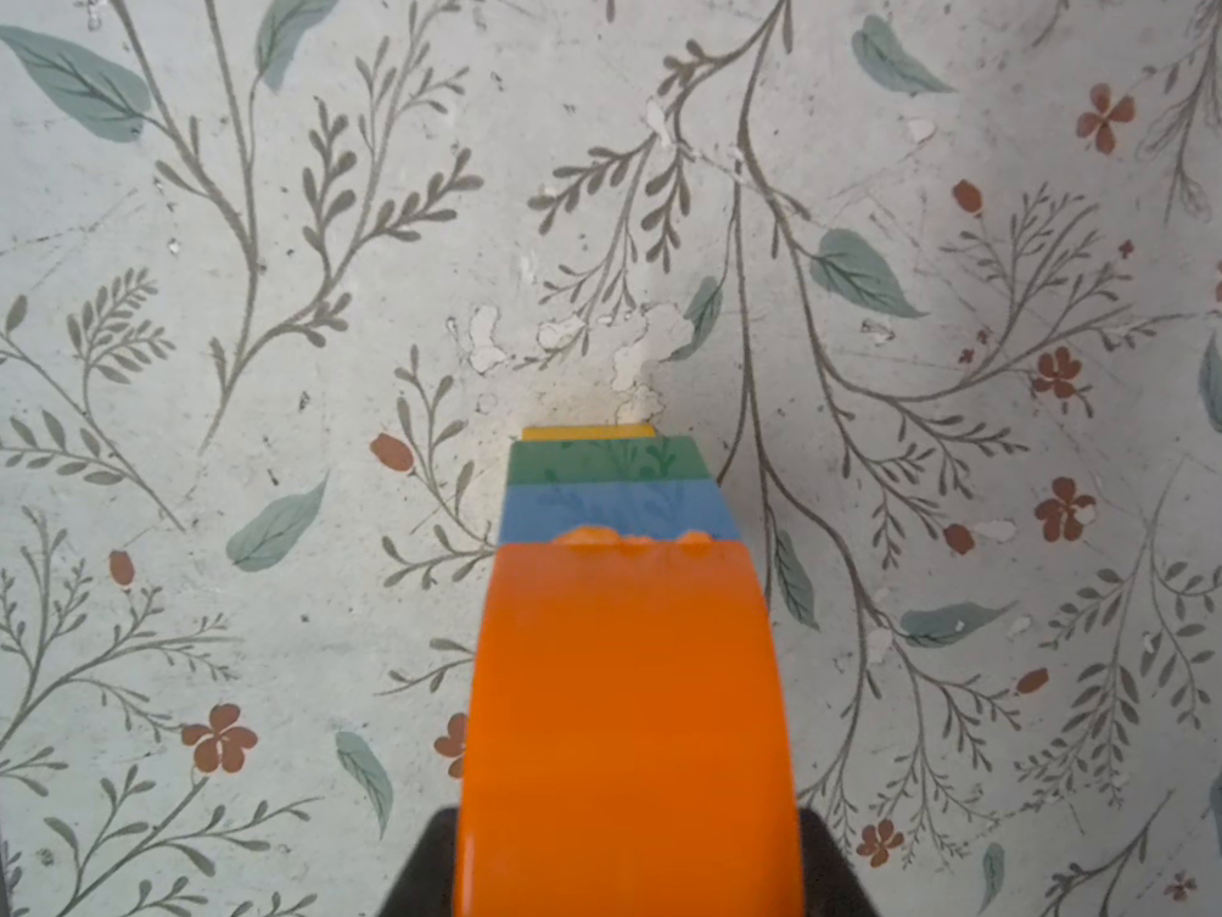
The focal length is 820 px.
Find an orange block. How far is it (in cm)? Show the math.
Pixel: (629, 879)
Edges: (459, 840), (797, 840)
Size in pixels = 797 − 459 = 338 px
Real size ≈ 3.3 cm
Depth = focal length × real size / size in pixels = 820 × 3.3 / 338 = 8.0 cm
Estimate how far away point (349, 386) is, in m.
0.192
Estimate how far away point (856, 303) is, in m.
0.199
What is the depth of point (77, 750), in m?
0.209
